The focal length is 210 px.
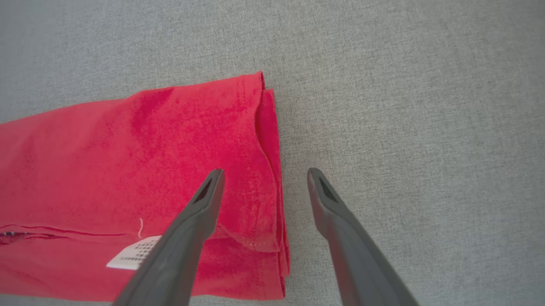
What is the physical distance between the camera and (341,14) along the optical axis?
0.475 ft

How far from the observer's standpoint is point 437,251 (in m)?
0.12

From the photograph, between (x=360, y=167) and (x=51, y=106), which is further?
(x=51, y=106)

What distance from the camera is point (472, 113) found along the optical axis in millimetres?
125

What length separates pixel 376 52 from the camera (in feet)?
0.45

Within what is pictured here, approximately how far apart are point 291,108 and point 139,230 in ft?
0.42

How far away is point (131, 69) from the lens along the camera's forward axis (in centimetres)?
16.1

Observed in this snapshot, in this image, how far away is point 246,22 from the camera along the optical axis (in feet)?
0.50

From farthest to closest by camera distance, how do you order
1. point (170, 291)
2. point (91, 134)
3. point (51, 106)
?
point (51, 106) → point (91, 134) → point (170, 291)

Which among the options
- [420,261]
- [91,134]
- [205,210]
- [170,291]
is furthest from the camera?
[91,134]

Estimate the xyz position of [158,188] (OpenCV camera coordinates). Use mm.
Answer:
(-77, 25, 139)

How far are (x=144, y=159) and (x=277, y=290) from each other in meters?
0.12

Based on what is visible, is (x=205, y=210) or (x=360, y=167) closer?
(x=205, y=210)

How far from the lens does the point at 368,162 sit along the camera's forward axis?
0.13m

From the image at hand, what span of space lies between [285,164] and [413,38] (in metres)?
0.12

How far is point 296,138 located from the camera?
13.6 centimetres

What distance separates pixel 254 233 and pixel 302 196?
37 mm

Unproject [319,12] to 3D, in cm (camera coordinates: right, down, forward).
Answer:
(3.4, -10.0, 14.7)

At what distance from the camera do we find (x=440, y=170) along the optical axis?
4.86 inches

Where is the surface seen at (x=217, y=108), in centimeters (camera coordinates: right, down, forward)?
(-3.6, -2.8, 13.4)

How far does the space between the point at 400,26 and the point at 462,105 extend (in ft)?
0.21

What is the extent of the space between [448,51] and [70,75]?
29.1 cm

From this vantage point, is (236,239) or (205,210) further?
(236,239)
